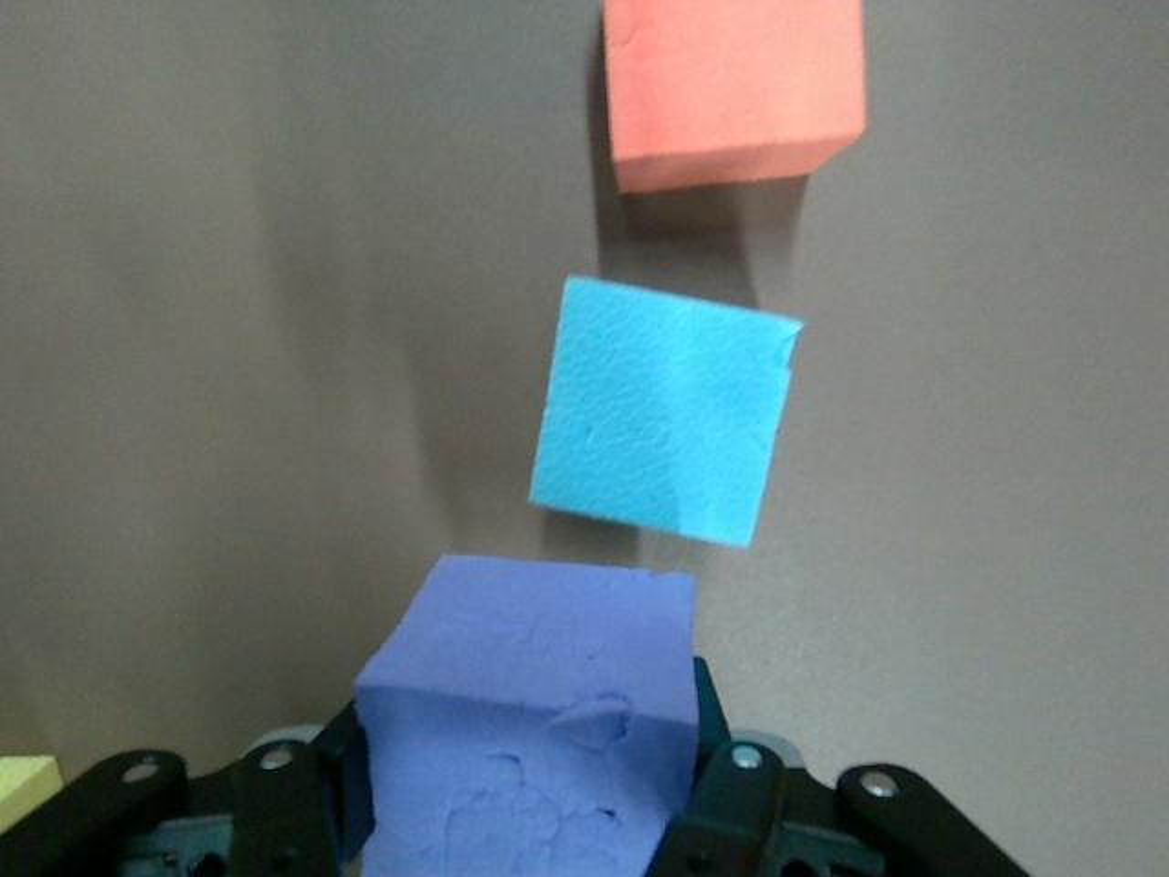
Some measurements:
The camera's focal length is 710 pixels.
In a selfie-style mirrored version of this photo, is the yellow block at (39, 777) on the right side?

yes

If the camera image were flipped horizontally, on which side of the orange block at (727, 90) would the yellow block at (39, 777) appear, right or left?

right

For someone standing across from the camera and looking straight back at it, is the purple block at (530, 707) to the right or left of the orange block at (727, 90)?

right

